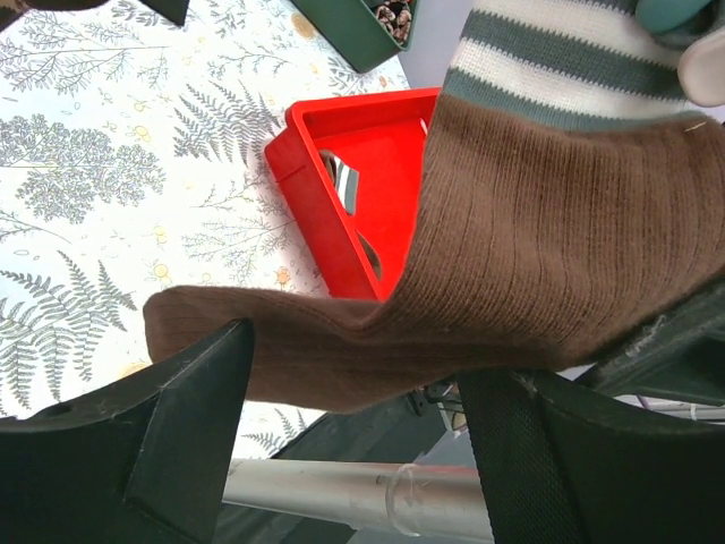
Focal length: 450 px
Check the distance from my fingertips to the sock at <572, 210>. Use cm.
7.9
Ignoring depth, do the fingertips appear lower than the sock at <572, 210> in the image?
yes
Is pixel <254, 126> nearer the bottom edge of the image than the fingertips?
no
